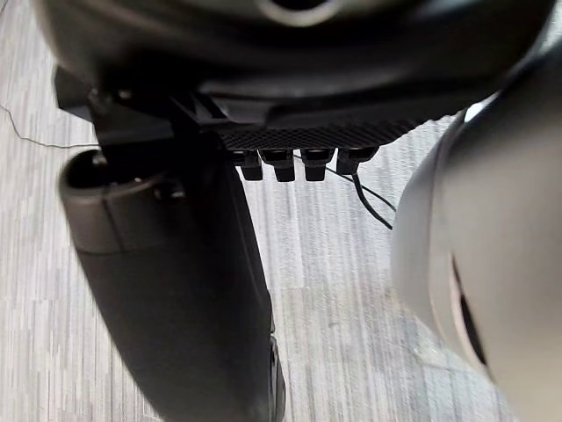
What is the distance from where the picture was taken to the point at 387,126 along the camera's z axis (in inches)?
2.64

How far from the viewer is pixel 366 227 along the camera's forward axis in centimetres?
56.6

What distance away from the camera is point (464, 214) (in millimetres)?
88

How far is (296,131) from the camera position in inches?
2.75

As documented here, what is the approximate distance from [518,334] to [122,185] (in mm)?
110

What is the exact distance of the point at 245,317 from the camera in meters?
0.068

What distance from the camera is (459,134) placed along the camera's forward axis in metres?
0.089

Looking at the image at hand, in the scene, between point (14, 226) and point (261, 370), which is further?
point (14, 226)

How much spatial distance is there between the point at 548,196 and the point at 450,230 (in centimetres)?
3.2

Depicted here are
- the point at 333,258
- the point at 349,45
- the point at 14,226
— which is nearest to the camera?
the point at 349,45

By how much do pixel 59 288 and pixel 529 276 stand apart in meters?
1.148

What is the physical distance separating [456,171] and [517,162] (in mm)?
19

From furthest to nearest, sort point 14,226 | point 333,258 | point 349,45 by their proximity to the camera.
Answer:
point 14,226, point 333,258, point 349,45

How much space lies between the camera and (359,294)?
0.561m

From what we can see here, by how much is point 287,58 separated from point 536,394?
110 mm

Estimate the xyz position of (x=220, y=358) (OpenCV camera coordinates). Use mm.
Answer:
(-16, 34, 64)

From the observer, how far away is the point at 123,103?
4.9cm

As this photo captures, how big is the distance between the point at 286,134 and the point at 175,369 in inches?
2.54

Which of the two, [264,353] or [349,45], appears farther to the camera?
[264,353]

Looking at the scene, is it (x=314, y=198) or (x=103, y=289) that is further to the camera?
(x=314, y=198)

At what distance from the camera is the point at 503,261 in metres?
0.077

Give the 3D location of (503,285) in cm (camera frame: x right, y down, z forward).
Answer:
(6.5, 2.1, 7.8)

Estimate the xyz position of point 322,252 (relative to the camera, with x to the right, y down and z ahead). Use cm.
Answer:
(8.0, 8.5, 59.2)
